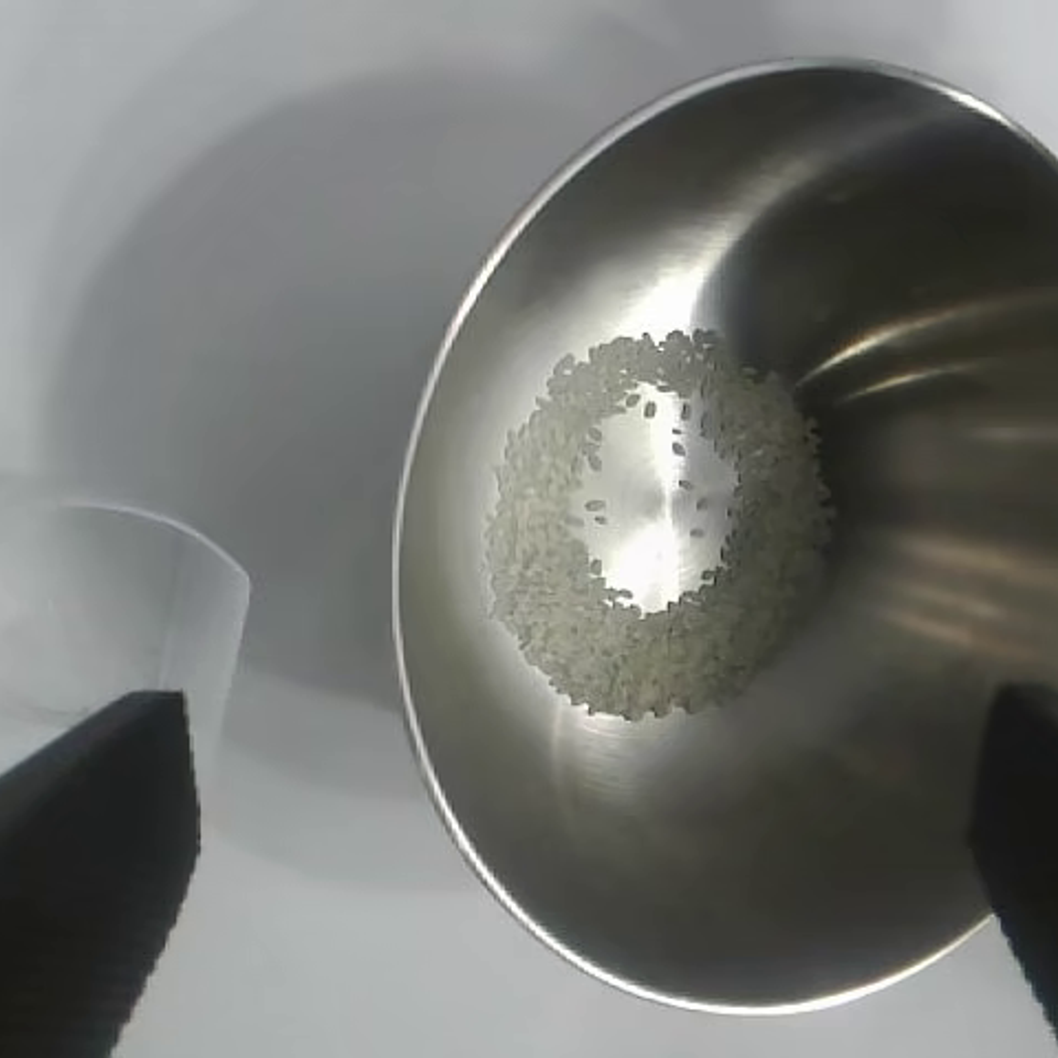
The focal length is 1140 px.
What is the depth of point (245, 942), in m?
0.315
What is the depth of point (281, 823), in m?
0.316
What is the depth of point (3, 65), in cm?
27.3
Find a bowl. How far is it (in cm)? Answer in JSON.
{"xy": [805, 880], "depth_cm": 30.7}
